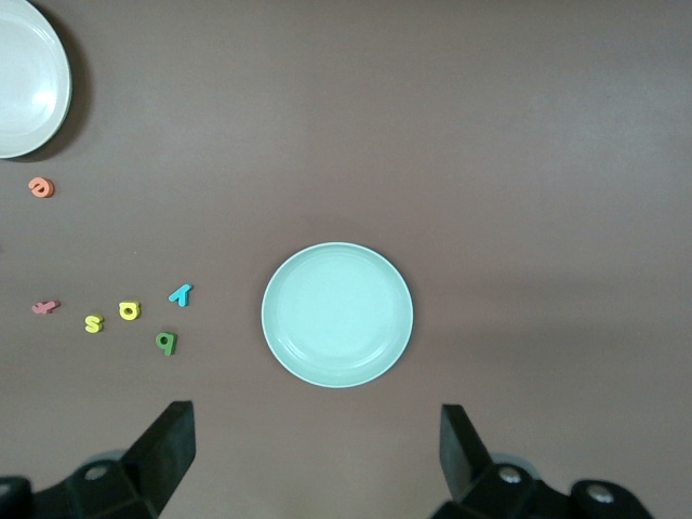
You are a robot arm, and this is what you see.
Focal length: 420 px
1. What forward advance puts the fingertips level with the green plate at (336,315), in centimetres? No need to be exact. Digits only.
40
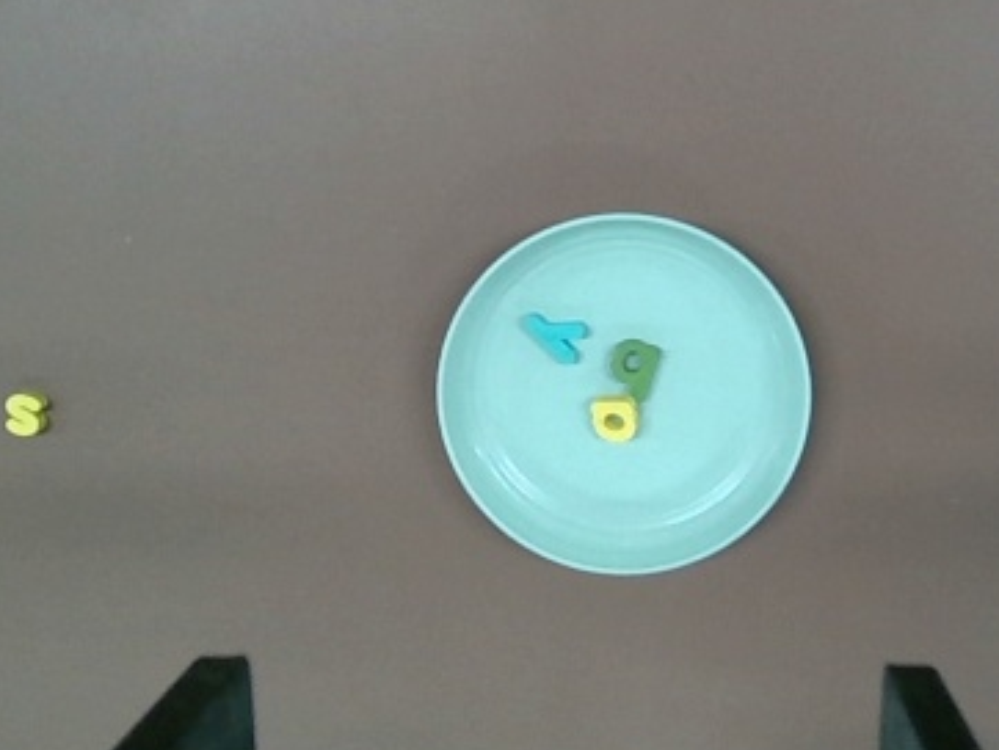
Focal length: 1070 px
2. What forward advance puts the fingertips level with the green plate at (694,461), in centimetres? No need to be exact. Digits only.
42
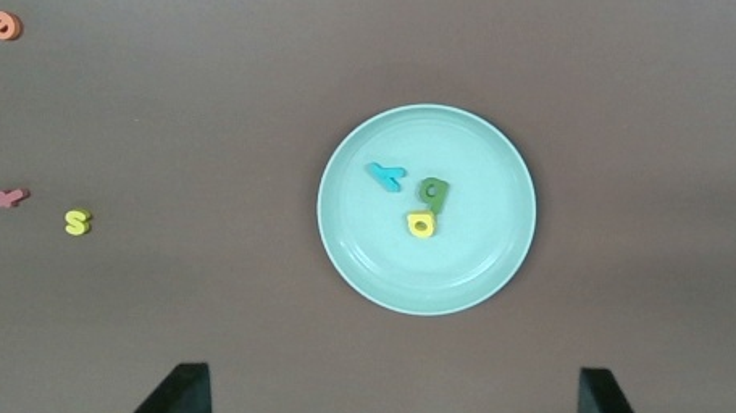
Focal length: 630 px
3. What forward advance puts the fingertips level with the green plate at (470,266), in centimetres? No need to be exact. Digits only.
42
